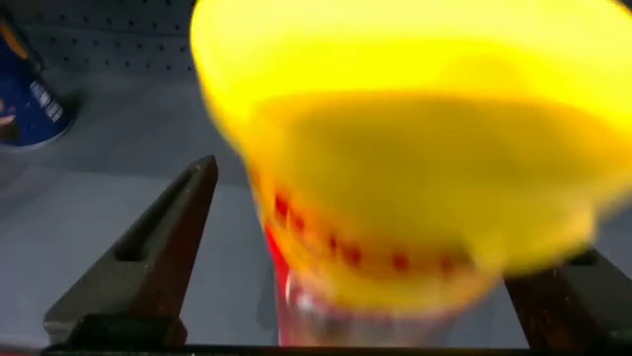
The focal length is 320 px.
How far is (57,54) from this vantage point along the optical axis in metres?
0.40

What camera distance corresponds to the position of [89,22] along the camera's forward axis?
38.0 cm

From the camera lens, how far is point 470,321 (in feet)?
0.74

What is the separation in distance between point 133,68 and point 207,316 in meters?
0.34

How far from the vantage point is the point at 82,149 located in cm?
32.4

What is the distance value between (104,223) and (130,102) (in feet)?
0.55

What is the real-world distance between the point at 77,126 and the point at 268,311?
288 millimetres

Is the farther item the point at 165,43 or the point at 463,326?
the point at 165,43

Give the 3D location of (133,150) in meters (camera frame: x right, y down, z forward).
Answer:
(-0.181, -0.028, 0.327)

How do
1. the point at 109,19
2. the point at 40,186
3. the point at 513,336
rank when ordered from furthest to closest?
1. the point at 109,19
2. the point at 40,186
3. the point at 513,336

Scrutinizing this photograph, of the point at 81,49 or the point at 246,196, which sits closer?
the point at 246,196

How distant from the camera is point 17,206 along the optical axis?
278 millimetres

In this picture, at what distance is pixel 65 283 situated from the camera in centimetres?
23.9

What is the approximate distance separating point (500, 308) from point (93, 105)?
0.44 meters

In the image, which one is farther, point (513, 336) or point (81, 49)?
point (81, 49)

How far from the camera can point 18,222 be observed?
0.27 meters

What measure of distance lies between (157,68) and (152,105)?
0.07m

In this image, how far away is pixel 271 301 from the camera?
237 millimetres

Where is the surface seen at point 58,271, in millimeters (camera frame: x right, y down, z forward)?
(-192, 70, 244)

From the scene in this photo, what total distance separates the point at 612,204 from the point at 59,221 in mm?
493

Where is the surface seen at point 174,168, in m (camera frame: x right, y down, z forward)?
(-0.135, -0.009, 0.315)

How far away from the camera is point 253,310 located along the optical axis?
0.762ft

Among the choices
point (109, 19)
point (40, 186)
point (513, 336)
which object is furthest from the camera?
point (109, 19)
